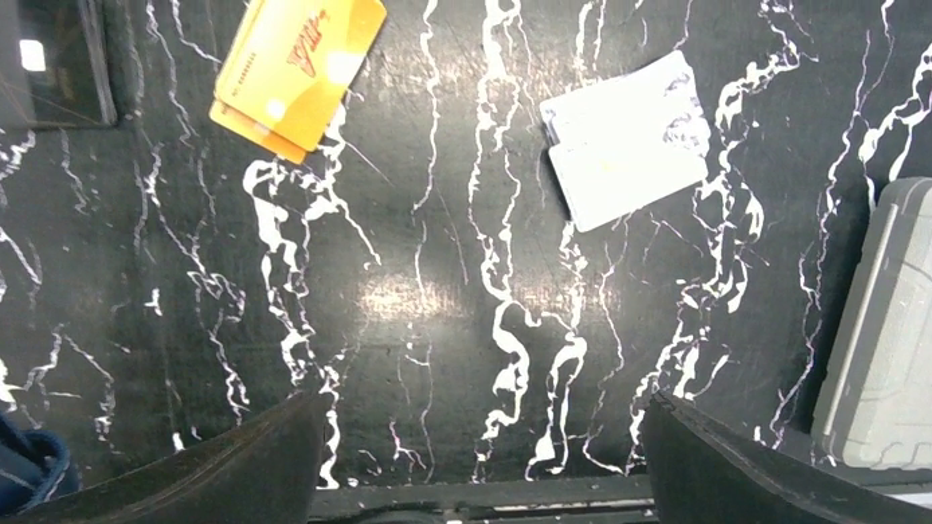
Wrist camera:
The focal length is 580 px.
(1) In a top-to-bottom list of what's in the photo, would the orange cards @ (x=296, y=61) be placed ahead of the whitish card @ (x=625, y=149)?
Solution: Yes
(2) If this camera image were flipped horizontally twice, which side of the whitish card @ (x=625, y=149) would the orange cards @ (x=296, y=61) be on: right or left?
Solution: Left
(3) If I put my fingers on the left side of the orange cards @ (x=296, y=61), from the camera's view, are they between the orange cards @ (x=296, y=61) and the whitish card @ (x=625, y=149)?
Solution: No
